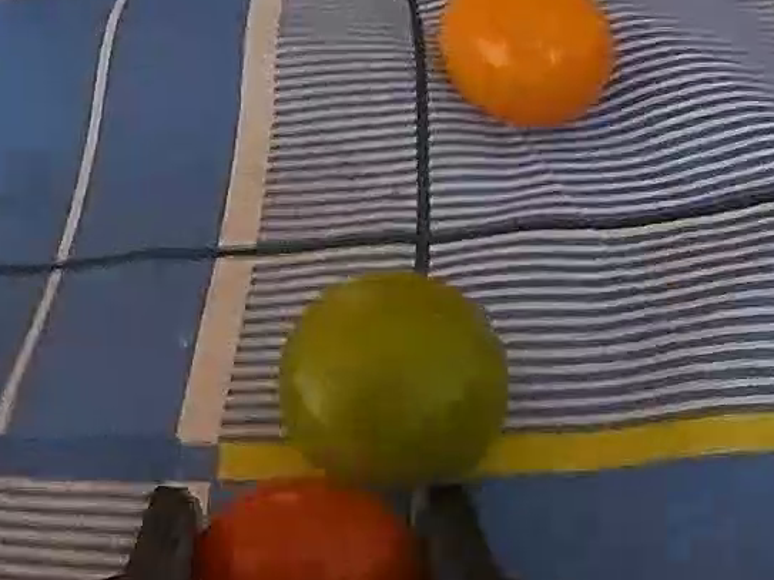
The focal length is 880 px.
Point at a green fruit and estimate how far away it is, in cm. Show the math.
Pixel: (394, 378)
Edge pixels: (278, 380), (508, 380)
Size in pixels = 508 - 278 = 230 px
Real size ~ 3.2 cm
Distance from the camera = focal length * real size / size in pixels = 880 * 3.2 / 230 = 12.2 cm
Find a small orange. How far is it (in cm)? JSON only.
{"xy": [526, 40], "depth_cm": 15.9}
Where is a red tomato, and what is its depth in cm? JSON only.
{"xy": [308, 575], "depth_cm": 10.2}
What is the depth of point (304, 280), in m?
0.161
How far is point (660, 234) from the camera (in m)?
0.148
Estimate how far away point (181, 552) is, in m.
0.103
